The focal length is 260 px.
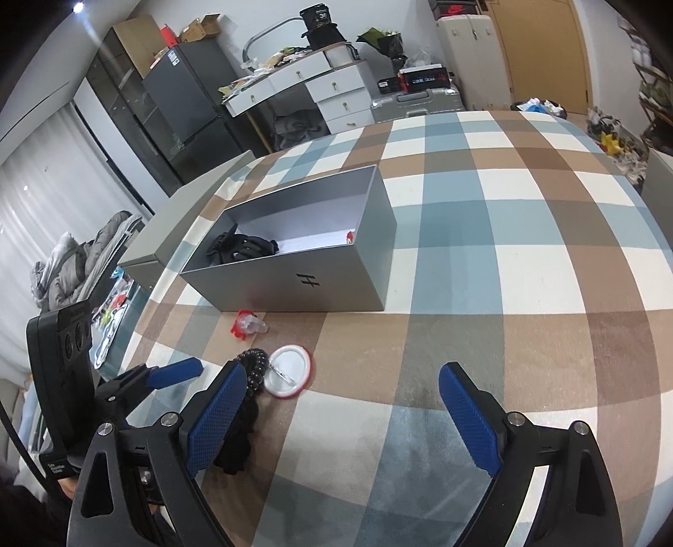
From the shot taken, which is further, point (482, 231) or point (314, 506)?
point (482, 231)

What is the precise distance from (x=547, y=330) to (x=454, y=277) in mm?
77

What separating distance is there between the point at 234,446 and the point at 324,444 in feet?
0.23

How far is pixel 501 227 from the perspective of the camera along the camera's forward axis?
0.601 ft

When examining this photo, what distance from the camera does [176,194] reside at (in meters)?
0.67

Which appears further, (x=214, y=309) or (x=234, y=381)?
(x=214, y=309)

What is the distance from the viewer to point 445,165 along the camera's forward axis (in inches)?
10.47

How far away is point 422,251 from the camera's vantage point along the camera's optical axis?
20.0 centimetres

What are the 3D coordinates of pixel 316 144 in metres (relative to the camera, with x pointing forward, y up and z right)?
(0.488, 0.315, -0.060)

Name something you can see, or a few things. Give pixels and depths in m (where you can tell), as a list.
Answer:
- grey box lid (189, 219): 0.426 m
- black spiral hair tie (253, 366)
- grey open box (319, 278): 0.164 m

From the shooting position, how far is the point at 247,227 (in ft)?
0.90

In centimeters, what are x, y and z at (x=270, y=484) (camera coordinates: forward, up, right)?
(12.9, -12.4, -4.8)

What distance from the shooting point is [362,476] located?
11.7cm

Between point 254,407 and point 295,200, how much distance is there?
184 mm

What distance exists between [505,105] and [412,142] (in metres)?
1.26

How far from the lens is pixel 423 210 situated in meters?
0.23

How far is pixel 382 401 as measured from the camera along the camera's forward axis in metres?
0.14

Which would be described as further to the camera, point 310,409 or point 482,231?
point 482,231
